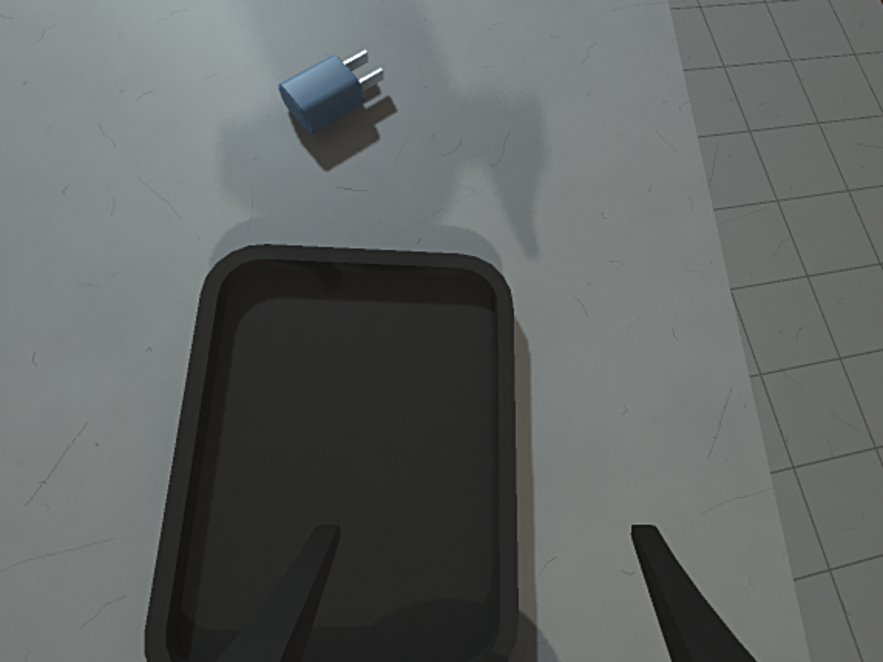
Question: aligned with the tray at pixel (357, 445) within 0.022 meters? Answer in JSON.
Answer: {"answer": false}

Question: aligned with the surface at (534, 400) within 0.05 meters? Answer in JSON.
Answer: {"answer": true}

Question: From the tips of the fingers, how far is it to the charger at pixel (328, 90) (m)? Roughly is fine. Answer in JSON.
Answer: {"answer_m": 0.21}

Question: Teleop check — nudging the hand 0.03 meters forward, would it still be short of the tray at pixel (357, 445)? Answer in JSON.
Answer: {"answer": true}

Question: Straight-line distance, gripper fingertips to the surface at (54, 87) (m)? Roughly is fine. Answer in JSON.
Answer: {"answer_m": 0.28}

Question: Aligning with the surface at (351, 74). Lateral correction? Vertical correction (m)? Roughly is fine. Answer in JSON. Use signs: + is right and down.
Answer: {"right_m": -0.06, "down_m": -0.13}

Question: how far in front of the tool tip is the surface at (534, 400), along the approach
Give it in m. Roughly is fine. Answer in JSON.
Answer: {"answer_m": 0.09}

